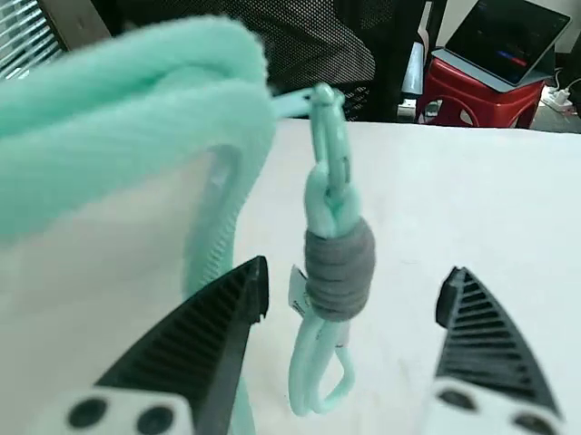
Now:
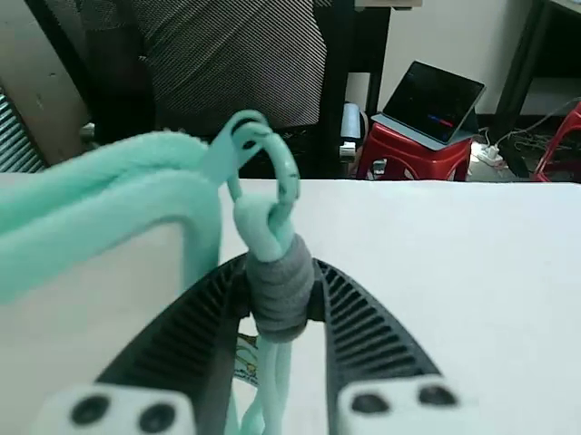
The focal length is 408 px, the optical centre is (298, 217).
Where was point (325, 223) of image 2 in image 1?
[385, 173]
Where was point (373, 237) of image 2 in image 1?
[440, 192]
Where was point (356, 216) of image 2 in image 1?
[420, 166]
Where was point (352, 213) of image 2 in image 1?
[416, 163]
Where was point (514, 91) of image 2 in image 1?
out of view
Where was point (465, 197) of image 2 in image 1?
[549, 150]
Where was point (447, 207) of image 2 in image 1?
[527, 161]
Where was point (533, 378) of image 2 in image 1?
out of view
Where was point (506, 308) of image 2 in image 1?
out of view
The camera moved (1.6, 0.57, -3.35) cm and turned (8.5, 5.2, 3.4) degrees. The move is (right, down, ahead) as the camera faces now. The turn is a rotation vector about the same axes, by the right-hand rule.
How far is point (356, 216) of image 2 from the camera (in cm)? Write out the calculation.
In image 1: (420, 166)
Lens distortion: small
With the camera's turn undone = (420, 166) rotated by (-8.5, -5.2, -3.4) degrees = (378, 221)
Parallax in x = 378 - 356 = 22 px
Pixels from centre = 378 - 298 = 80 px
Depth = (focal length × move right - pixels from centre × move ahead) / parallax = (408 × 1.6 - 80 × (-3.35)) / 22 = (652.8 - (-268)) / 22 = 920.8 / 22 = 41.9 cm
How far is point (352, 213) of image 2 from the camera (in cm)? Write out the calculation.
In image 1: (416, 163)
Lens distortion: small
With the camera's turn undone = (416, 163) rotated by (-8.5, -5.2, -3.4) degrees = (374, 219)
Parallax in x = 374 - 352 = 22 px
Pixels from centre = 374 - 298 = 76 px
Depth = (focal length × move right - pixels from centre × move ahead) / parallax = (408 × 1.6 - 76 × (-3.35)) / 22 = (652.8 - (-254.6)) / 22 = 907.4 / 22 = 41.2 cm
